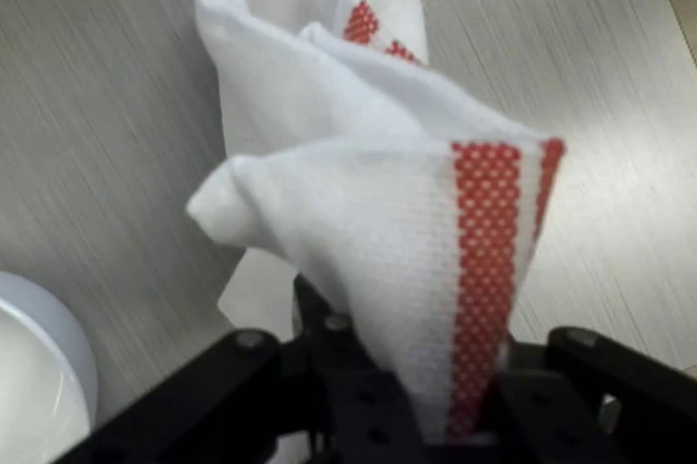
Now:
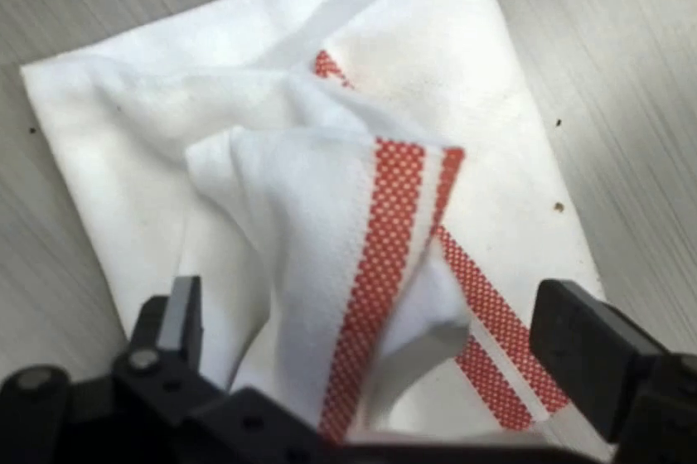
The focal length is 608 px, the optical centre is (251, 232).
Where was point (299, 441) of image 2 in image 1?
on the gripper
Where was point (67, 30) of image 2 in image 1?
out of view
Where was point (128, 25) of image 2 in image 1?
out of view
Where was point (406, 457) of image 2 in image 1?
on the gripper
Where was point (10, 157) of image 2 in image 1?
out of view
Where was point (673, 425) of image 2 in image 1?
on the gripper
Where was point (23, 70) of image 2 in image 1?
out of view
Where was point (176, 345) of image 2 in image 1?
on the gripper
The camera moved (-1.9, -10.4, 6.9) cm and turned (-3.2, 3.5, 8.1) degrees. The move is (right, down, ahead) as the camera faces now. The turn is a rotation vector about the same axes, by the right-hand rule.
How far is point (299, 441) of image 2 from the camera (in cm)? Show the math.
Match in image 1: it moves with the camera, so can't triangulate
Estimated depth ≈ 8.8 cm
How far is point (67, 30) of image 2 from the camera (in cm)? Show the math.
Match in image 1: out of view, so can't triangulate
Estimated depth ≈ 18.8 cm
